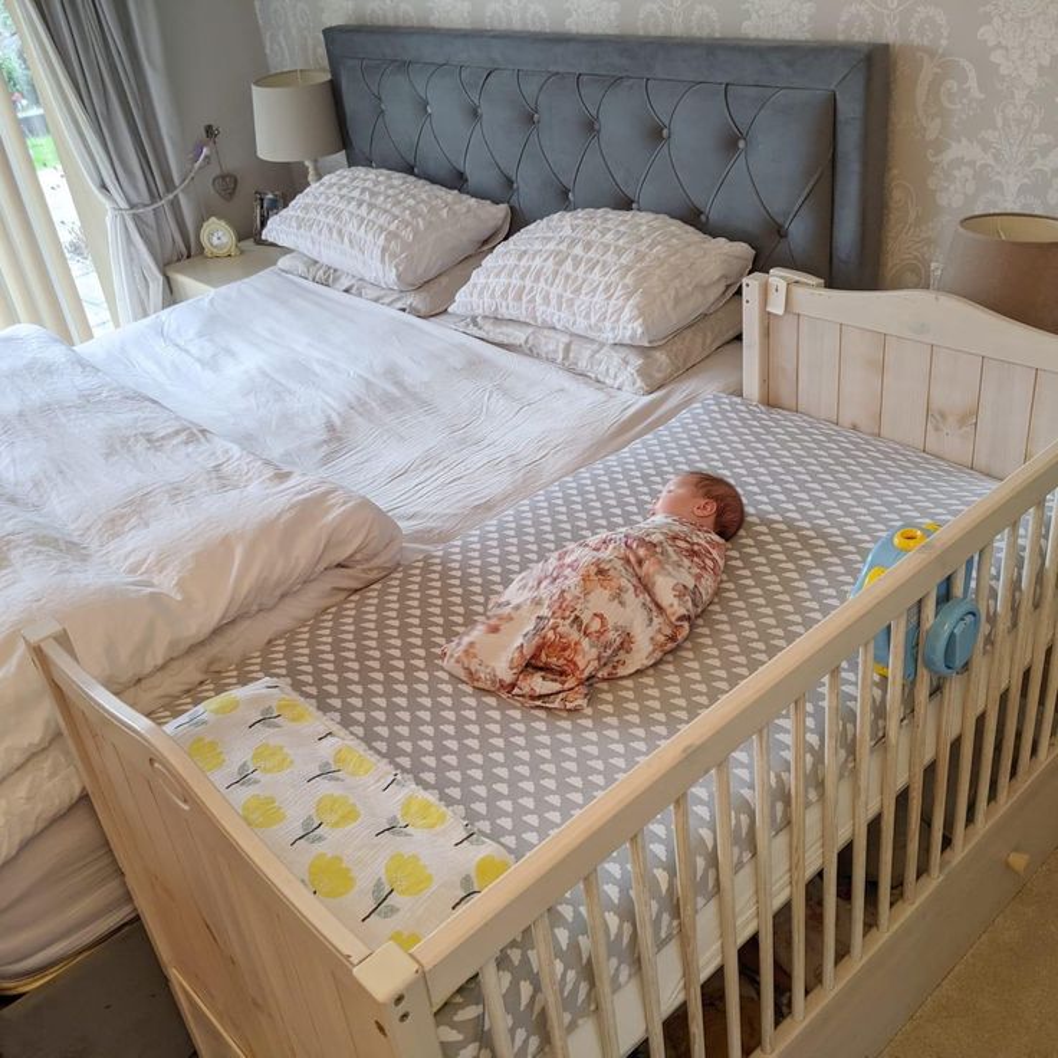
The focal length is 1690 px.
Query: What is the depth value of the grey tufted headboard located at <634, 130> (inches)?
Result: 156.2 in.
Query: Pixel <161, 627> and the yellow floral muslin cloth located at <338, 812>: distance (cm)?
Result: approx 56.4 cm
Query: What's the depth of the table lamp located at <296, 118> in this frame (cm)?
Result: It's roughly 483.3 cm from the lens.
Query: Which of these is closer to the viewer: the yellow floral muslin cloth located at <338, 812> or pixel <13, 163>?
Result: The closer one is the yellow floral muslin cloth located at <338, 812>.
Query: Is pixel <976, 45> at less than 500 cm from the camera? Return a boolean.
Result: True
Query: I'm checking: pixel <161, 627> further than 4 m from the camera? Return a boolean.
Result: False
